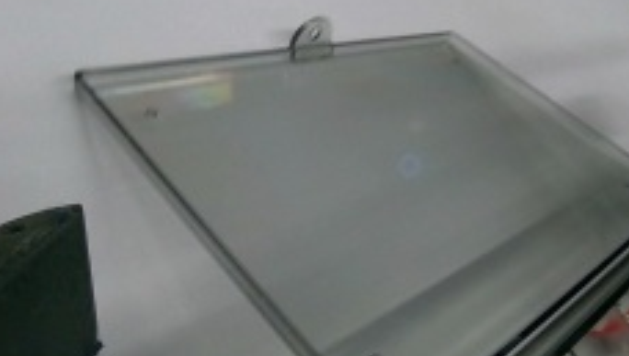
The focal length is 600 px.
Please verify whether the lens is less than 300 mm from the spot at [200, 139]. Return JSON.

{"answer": true}

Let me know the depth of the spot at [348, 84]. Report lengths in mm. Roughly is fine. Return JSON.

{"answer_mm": 228}

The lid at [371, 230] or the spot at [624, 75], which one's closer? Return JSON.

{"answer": "lid at [371, 230]"}

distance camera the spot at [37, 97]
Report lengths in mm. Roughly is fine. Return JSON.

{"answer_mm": 158}

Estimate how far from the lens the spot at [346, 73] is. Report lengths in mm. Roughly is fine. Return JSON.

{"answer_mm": 231}

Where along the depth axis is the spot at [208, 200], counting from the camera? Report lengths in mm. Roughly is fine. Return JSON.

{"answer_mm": 167}

